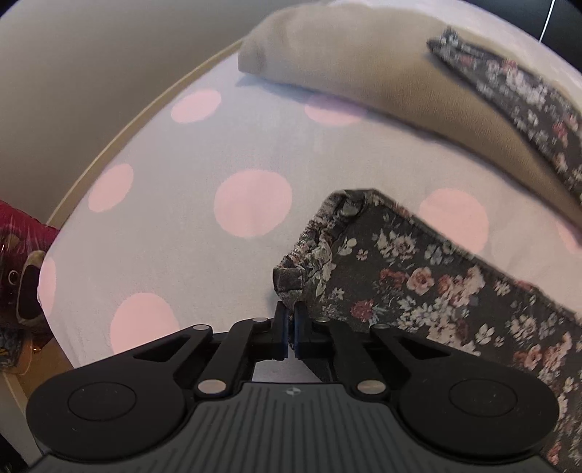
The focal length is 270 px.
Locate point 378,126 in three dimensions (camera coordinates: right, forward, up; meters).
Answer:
(0.087, 0.264, 0.128)

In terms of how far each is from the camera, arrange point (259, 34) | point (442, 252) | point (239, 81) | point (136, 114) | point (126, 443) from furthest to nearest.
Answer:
point (136, 114)
point (239, 81)
point (259, 34)
point (442, 252)
point (126, 443)

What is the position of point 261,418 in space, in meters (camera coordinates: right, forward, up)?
(-0.008, 0.049, -0.038)

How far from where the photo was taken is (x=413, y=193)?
0.229 metres

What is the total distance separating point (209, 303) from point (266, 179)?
121 mm

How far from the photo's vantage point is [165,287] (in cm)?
20.3

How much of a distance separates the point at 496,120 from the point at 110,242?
1.383 ft

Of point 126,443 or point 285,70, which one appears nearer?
point 126,443

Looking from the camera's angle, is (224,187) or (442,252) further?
(224,187)

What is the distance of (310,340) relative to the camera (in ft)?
0.313

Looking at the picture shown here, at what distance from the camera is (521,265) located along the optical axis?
0.196 metres

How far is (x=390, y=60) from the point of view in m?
0.233

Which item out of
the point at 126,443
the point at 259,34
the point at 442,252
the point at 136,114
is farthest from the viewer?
the point at 136,114

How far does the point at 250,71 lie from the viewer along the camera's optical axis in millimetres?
309

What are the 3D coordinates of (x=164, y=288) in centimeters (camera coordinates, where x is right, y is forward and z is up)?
(-11.2, 20.3, -3.7)

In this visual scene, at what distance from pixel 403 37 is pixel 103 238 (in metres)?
0.412

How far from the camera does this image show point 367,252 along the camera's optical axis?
7.38 inches

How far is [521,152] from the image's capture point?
0.657ft

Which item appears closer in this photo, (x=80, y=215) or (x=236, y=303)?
(x=236, y=303)

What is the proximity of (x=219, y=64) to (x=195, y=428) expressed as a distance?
455 millimetres

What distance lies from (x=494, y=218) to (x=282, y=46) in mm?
309

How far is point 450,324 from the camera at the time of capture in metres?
0.161

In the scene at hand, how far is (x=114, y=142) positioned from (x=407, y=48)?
1.236 meters
